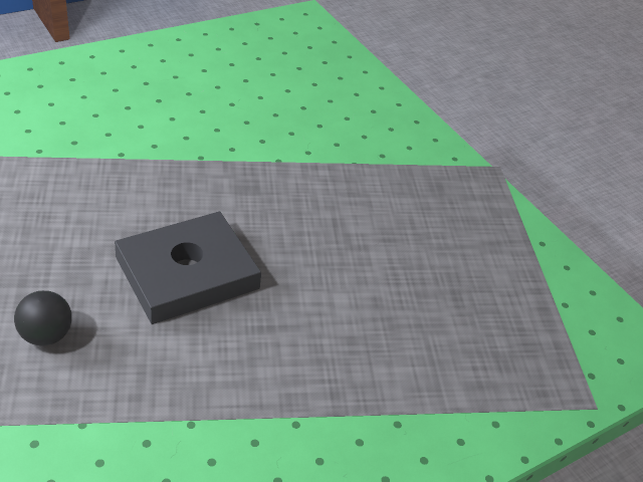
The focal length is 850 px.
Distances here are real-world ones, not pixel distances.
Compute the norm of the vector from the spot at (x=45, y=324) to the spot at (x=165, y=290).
Approximately 9.2 cm.
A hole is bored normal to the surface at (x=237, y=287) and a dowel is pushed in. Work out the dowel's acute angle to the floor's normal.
Approximately 90°.
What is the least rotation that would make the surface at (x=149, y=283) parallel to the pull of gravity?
Approximately 90°.
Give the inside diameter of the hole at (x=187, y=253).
Approximately 2.6 cm.
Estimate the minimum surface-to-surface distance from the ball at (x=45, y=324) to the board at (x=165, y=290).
Approximately 5.3 cm.
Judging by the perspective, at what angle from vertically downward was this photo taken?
Approximately 46°.
